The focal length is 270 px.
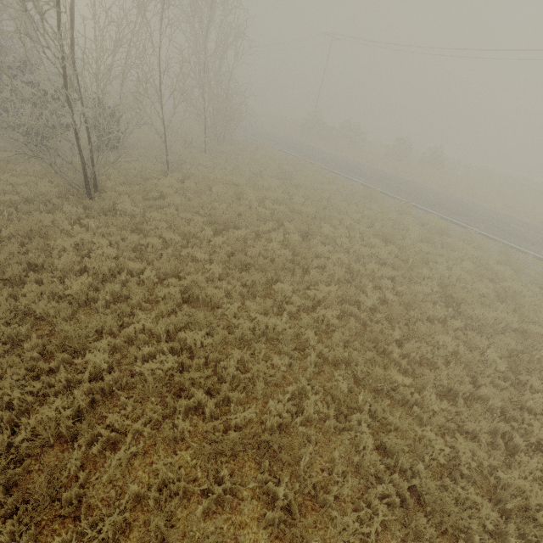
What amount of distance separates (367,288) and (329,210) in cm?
724

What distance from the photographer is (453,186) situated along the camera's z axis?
25.1m

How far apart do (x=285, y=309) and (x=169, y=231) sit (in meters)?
5.04

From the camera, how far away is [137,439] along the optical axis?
4293 mm

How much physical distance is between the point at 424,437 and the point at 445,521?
147cm

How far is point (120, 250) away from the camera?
311 inches

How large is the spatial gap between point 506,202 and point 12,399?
1191 inches

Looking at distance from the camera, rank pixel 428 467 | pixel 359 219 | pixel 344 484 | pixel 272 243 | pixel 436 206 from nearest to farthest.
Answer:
pixel 344 484 → pixel 428 467 → pixel 272 243 → pixel 359 219 → pixel 436 206

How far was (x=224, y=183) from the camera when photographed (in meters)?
14.7

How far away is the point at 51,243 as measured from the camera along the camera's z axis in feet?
24.1

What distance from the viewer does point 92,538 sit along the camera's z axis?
125 inches

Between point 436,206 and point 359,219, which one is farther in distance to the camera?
point 436,206

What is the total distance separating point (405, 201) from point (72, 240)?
18.3m

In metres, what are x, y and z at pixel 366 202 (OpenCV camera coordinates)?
(5.68, -4.15, 16.31)

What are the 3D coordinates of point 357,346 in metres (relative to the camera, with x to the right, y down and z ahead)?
(2.07, 1.80, 6.51)

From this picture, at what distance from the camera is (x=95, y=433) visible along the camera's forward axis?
13.5ft

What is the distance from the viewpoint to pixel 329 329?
22.3 feet

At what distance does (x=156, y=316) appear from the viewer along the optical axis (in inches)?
255

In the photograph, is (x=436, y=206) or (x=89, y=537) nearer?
(x=89, y=537)

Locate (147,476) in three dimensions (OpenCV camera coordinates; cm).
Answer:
(-180, 297, 393)

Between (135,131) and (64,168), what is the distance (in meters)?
12.2

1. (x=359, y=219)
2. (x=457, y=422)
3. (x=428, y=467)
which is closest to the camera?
(x=428, y=467)

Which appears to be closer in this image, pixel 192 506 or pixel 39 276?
pixel 192 506
